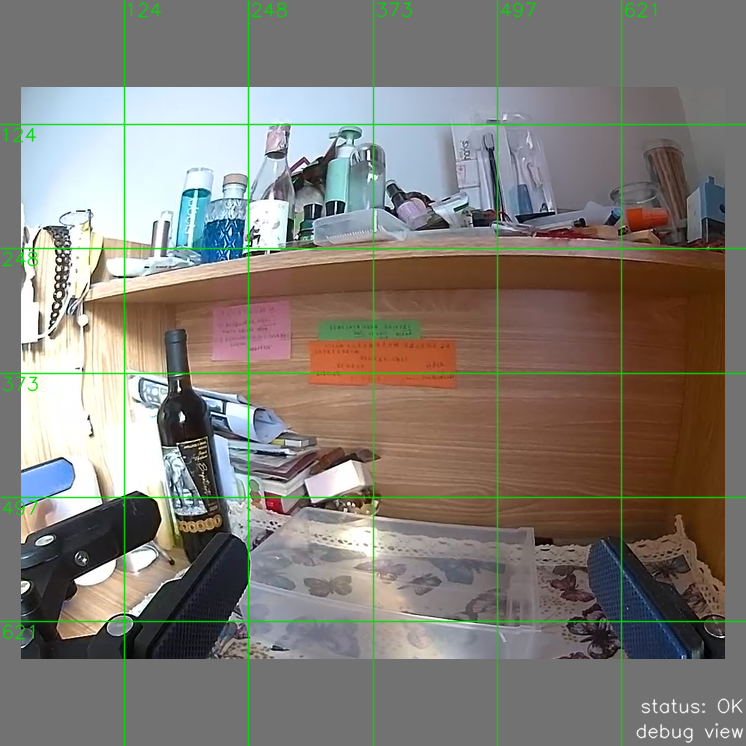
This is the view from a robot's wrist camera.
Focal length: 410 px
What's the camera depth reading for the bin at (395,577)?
41.0 centimetres
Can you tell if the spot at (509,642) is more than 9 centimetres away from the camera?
yes
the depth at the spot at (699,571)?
28.6 centimetres
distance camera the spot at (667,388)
42.9 centimetres
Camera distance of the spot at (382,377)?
54.8 centimetres
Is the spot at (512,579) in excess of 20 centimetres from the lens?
yes
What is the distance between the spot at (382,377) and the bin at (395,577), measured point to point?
25.9 centimetres
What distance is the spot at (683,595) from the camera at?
28.8 centimetres
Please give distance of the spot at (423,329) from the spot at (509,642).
38.8 centimetres
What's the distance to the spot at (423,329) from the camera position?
52.5 centimetres
